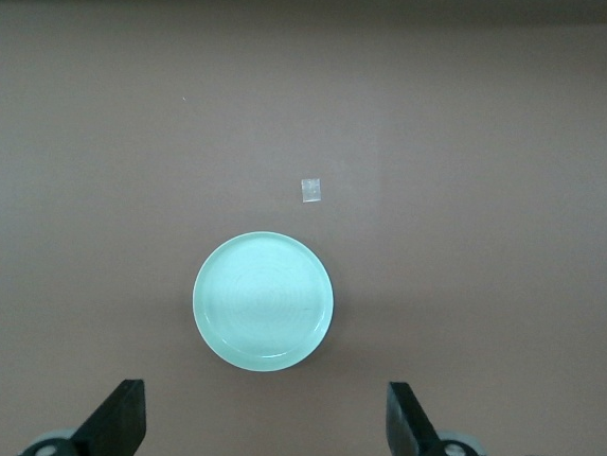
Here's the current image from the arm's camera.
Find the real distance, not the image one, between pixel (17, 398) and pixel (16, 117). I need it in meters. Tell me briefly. A straight line from pixel (17, 398) to pixel (16, 117) would be 0.387 m long.
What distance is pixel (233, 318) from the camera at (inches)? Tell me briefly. In this image, the depth of pixel (233, 318) is roughly 21.7 in.
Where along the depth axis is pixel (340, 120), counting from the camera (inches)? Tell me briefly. Measured from the camera, pixel (340, 120) is 21.6 in away.
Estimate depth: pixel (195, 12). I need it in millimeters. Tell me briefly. Pixel (195, 12) has a depth from the camera of 547 mm.
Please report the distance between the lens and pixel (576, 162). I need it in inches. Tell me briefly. The z-distance from the camera to pixel (576, 162) is 21.7 in.
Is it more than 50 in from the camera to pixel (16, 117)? no
